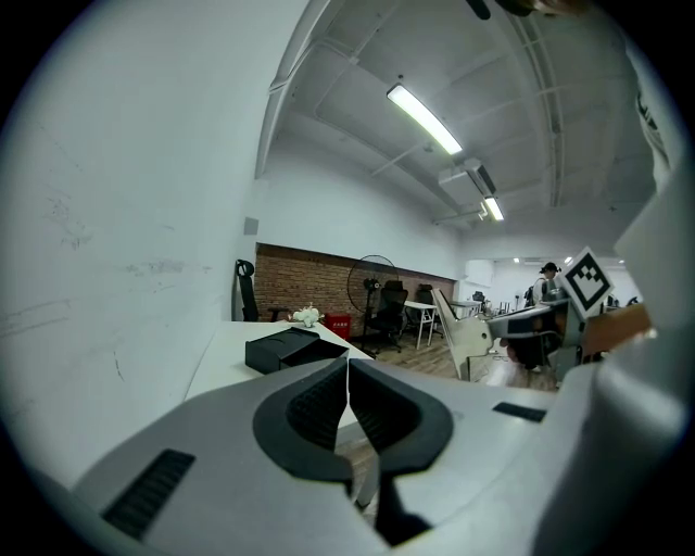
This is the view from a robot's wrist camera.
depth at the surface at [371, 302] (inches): 96.0
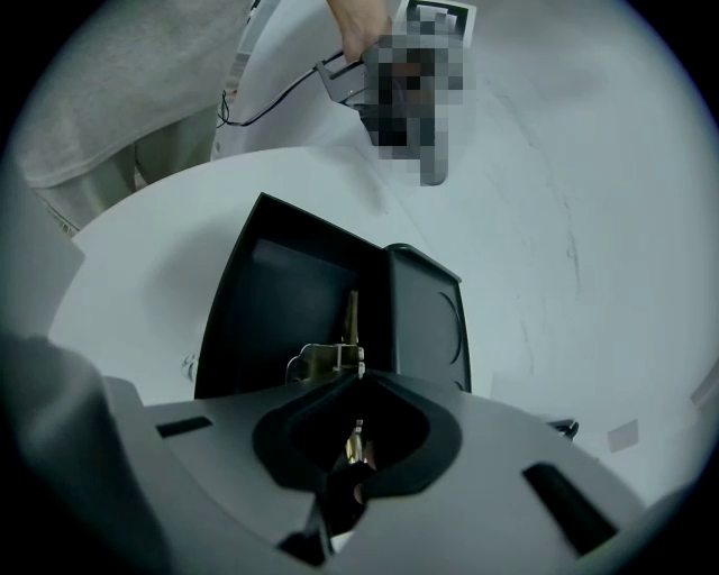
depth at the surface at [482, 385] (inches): 15.8
